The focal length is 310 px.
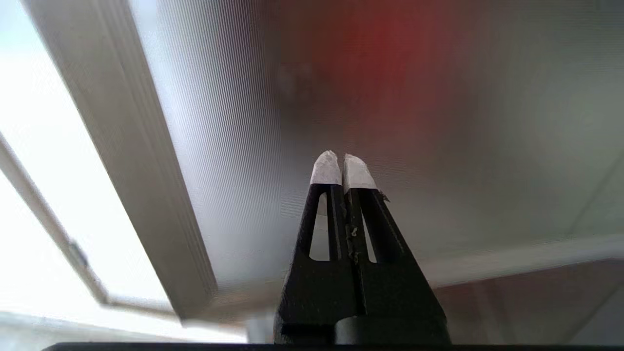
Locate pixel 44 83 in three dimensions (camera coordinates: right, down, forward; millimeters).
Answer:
(-527, -179, 619)

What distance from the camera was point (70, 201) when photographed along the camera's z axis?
2.662 ft

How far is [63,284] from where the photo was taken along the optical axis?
100.9 centimetres

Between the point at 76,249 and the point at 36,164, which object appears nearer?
the point at 36,164

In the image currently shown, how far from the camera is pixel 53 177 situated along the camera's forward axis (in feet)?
2.521

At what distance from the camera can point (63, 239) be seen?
0.906 metres

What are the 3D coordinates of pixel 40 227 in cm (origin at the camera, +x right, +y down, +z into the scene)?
(-73.8, 14.3, 85.3)

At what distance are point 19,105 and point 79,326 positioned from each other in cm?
89.4

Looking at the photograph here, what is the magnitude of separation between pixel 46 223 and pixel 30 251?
0.160 meters

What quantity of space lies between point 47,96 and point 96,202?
279mm

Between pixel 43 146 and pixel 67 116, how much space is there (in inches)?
5.04

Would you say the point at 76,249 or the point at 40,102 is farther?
the point at 76,249

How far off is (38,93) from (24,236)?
1.610 feet

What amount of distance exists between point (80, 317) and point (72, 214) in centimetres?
53.4

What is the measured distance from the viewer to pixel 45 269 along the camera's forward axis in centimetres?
97.6

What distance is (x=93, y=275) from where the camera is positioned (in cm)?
100.4

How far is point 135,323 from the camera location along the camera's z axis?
108.4cm

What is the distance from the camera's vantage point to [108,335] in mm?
1115

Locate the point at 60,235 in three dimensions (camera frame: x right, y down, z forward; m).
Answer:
(-0.719, 0.171, 0.895)

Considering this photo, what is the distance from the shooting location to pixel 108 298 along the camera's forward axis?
1075 mm
